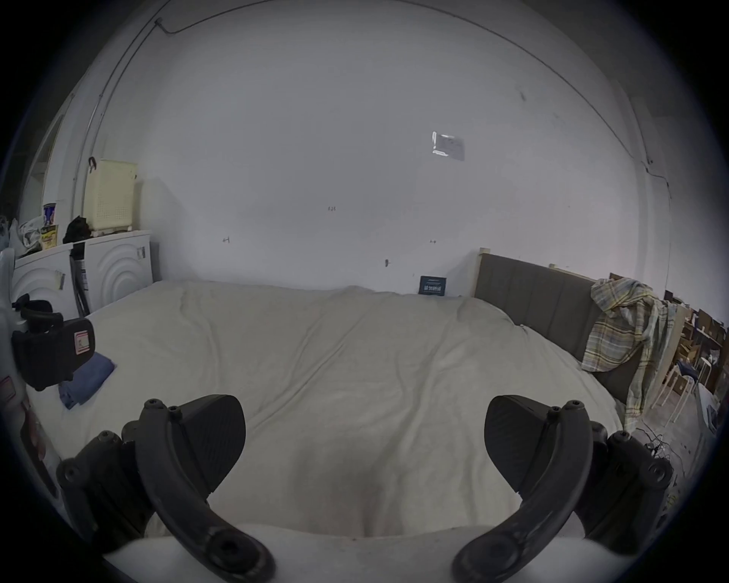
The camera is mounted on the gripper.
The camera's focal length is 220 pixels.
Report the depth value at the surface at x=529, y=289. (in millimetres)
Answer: 770 mm
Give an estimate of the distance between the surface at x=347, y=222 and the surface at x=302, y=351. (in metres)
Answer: 0.820 m
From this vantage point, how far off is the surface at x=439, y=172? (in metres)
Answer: 1.125 m
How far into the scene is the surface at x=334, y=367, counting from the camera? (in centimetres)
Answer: 50.9 cm
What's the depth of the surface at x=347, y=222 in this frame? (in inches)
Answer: 45.8 in
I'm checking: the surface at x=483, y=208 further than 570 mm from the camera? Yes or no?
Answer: yes
